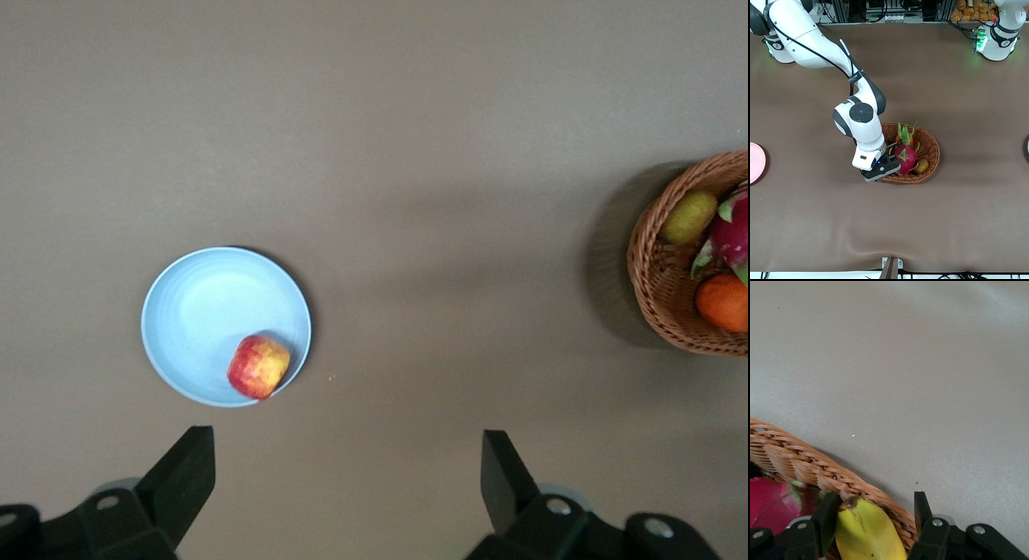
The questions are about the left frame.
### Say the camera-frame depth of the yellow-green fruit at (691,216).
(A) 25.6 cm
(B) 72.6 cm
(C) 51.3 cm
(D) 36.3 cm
(C)

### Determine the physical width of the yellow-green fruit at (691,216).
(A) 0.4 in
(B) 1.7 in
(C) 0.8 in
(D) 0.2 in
(B)

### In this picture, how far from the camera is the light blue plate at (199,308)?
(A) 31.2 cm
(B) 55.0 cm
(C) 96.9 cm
(B)

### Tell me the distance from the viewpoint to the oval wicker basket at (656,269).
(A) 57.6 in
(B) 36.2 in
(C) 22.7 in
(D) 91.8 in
(C)

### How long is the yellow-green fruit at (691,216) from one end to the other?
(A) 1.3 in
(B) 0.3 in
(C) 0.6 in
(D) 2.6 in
(D)

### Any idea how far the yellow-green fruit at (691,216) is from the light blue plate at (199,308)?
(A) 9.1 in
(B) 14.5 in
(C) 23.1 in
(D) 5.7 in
(C)

